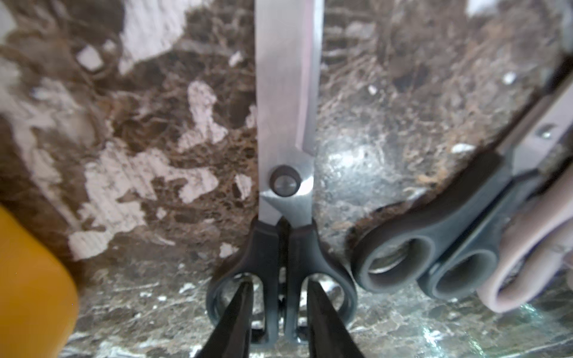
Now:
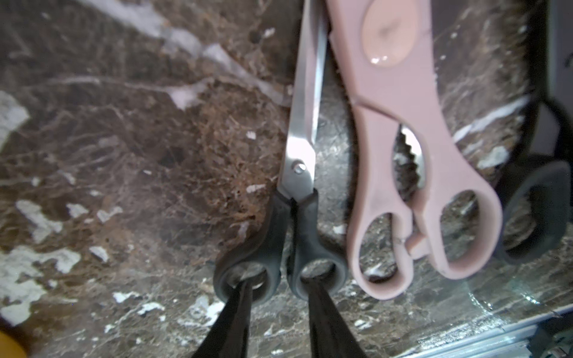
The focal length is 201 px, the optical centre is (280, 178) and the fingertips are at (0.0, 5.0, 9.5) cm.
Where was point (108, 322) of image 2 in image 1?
[190, 280]
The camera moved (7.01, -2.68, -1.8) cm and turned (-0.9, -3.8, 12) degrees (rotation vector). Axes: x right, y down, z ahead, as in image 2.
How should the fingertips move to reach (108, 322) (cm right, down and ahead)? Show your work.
In image 1: (190, 280)
Lens distortion: small
Corrected for the turn = (190, 280) rotated by (0.9, 3.8, -12) degrees = (228, 288)
Parallax in x = 228 - 108 = 120 px
Pixels from centre = 228 - 280 = -52 px
Depth = (focal length * move right - pixels from centre * move ahead) / parallax = (201 * 7.01 - (-52) * (-1.8)) / 120 = (1409.01 - 93.6) / 120 = 1315.41 / 120 = 11.0 cm
Right of the camera ≈ -9.5 cm
Down from the camera ≈ 7.5 cm
Offset = (right, down, depth) - fingertips = (-9.5, 7.5, 11.0) - (0.0, 5.0, 9.5) = (-9.5, 2.5, 1.5) cm
Between the fingers? no
